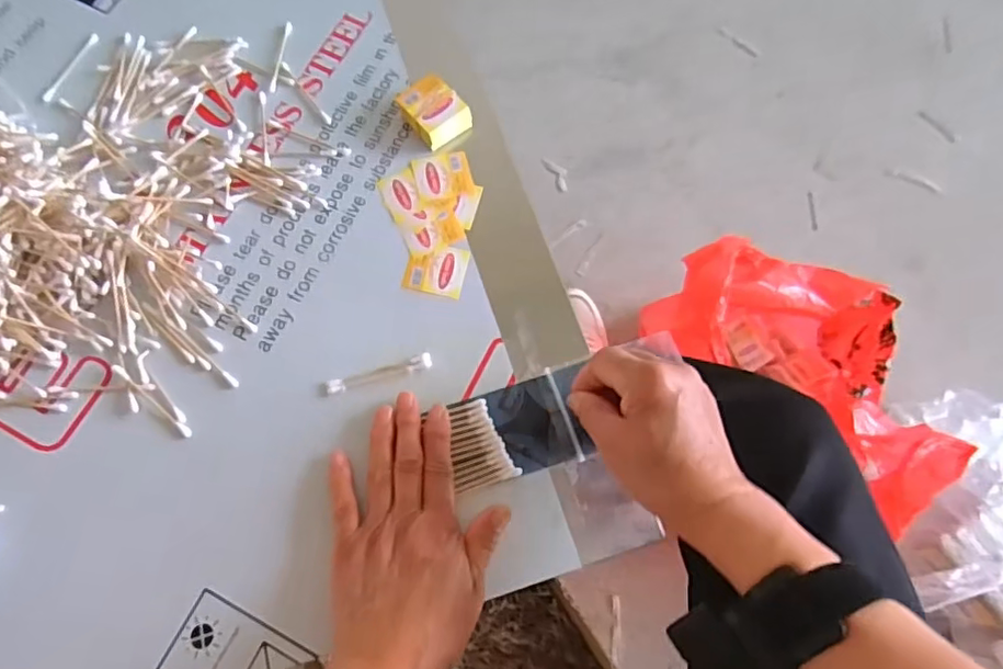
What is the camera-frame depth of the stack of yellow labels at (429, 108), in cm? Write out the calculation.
Edges: (413, 82), (457, 138)
True span across the view ~ 5.6 cm
Apparent span = sqrt((457 - 413)**2 + (138 - 82)**2) = 71 px
Focal length ~ 620 px
Distance = focal length * true span / apparent span = 620 * 5.6 / 71 = 48.9 cm
